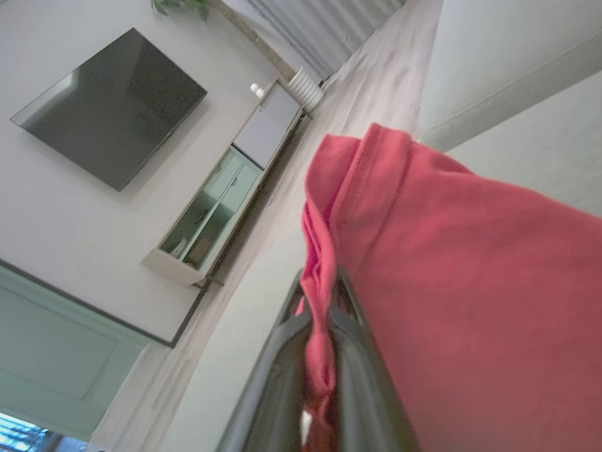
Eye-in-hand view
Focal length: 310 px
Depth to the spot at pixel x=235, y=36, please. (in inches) 127.3in
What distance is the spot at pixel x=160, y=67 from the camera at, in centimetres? 256.9cm
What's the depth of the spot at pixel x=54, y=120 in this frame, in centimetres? 200.3cm
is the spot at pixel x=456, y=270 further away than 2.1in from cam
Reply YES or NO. YES
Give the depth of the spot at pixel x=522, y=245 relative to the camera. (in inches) 5.2in
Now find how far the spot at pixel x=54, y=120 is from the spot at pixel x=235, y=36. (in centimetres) 194.9cm
